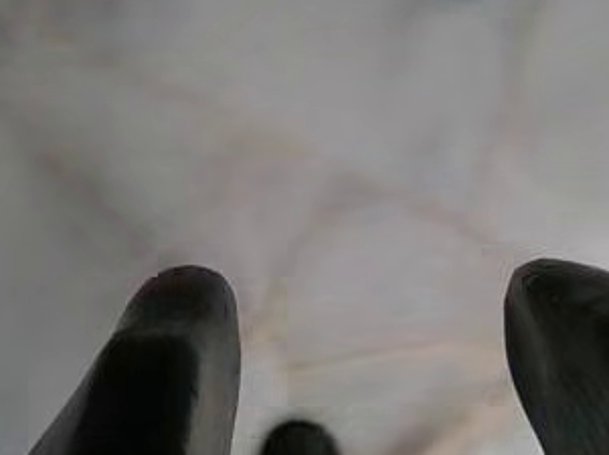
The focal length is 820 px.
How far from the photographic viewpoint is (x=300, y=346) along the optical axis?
0.655 m

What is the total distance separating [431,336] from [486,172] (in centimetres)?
14.2

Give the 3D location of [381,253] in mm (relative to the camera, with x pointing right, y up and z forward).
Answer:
(62, -22, 666)

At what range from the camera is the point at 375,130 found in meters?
0.686

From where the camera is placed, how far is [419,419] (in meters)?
0.641

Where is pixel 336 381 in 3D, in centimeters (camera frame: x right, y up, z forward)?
(2.5, -12.2, 64.9)

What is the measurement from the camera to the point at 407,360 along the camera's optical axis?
65.0 centimetres

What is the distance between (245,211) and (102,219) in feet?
0.399

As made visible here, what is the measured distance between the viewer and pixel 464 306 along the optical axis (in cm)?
65.6

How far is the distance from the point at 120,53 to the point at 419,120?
0.894 feet

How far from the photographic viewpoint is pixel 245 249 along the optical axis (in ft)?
2.202

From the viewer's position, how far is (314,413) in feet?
2.117

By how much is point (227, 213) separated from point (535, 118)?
26.6cm

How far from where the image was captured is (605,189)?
67.1 cm

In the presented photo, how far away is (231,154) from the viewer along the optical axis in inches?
27.13

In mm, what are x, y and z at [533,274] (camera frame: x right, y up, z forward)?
(30, -6, 107)
